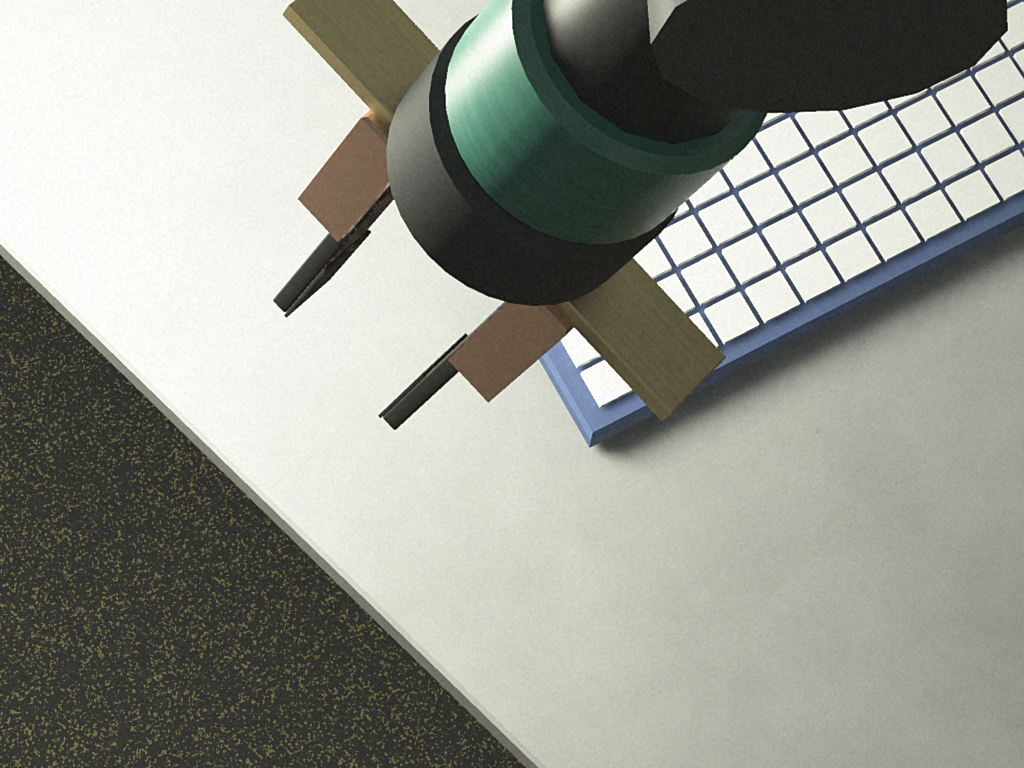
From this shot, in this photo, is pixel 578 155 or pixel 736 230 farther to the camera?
pixel 736 230

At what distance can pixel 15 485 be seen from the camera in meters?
1.917

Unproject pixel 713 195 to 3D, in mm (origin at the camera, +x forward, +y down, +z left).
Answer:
(1006, -77, -82)

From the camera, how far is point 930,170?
3.326ft

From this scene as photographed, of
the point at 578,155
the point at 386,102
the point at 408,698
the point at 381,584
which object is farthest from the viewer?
the point at 408,698

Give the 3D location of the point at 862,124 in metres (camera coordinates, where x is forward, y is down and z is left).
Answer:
(1.020, -0.108, -0.145)

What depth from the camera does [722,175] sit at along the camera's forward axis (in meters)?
1.012

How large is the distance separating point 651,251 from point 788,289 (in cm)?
5.7

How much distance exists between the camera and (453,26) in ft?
3.446

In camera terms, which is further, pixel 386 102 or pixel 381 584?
pixel 381 584

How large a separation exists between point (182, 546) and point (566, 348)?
969mm

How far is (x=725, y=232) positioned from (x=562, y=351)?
0.084 metres

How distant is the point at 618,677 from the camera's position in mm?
960

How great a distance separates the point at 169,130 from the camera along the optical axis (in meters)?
1.033

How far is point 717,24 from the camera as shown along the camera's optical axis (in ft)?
1.475

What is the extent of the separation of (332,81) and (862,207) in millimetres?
229

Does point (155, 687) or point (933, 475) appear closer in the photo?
point (933, 475)

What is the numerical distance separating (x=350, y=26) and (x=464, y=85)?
0.062 m

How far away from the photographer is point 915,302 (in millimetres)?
1012

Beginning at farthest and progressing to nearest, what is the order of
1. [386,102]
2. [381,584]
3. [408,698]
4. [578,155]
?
[408,698] > [381,584] > [386,102] > [578,155]

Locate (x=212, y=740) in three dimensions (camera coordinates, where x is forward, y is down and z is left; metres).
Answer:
(1.855, 0.269, 0.226)

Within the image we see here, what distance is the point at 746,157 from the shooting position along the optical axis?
3.318ft
